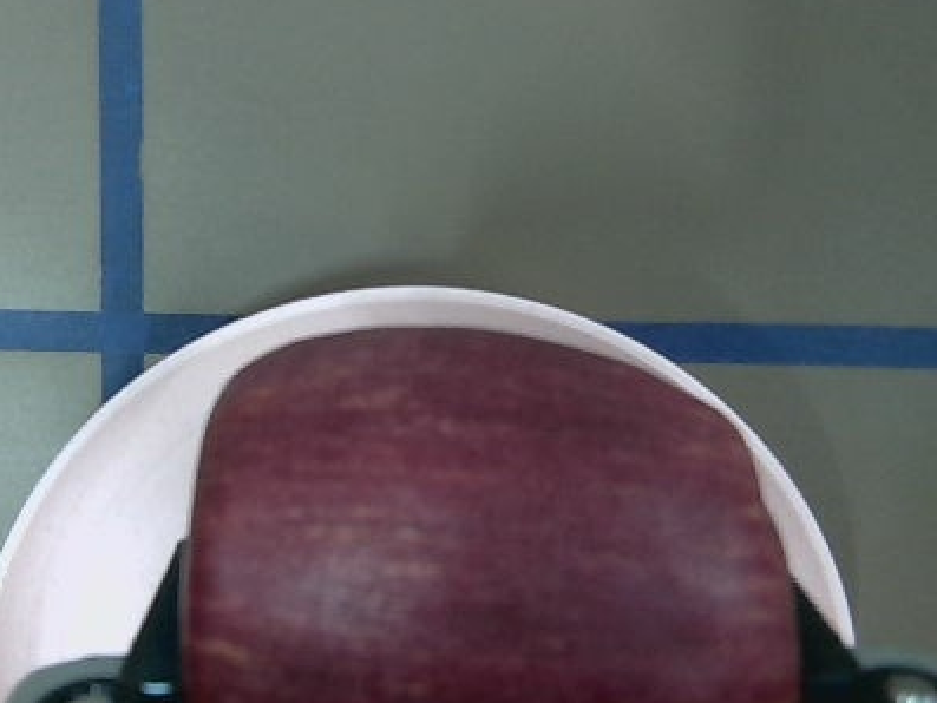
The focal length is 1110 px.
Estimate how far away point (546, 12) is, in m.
0.247
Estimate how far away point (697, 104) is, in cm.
24.9
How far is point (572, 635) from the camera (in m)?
0.115
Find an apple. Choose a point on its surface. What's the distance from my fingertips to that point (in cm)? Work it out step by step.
Where the fingertips would meet: pixel (469, 592), depth ≈ 15.9 cm
Apple: pixel (494, 659), depth ≈ 11.4 cm
Forward = object depth - fingertip depth = 11.4 - 15.9 = -4.5 cm
Right of the fingertips ≈ -0.1 cm
Down from the fingertips ≈ -0.4 cm
Total distance = sqrt(forward^2 + right^2 + down^2) = sqrt((-4.5)^2 + (-0.1)^2 + (-0.4)^2) = 4.5 cm
